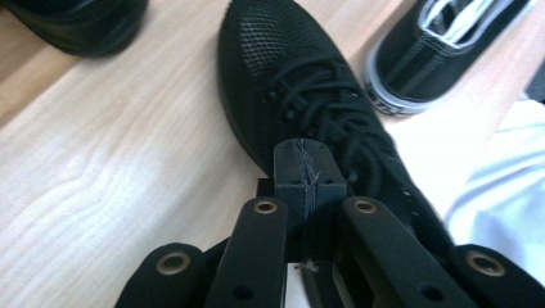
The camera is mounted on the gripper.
- the spot at (141, 68) depth estimate: 23.6 centimetres
- the spot at (150, 124) distance from viewpoint: 22.6 centimetres
- straight-line distance the spot at (141, 68) to the spot at (150, 124): 5.1 centimetres
- the spot at (24, 294) camera range: 19.2 centimetres
- camera depth of the spot at (128, 113): 22.7 centimetres
- depth at the spot at (507, 85): 25.8 centimetres
- the spot at (116, 37) distance from the spot at (128, 113): 5.8 centimetres
- camera-to-spot at (116, 37) distance: 21.0 centimetres
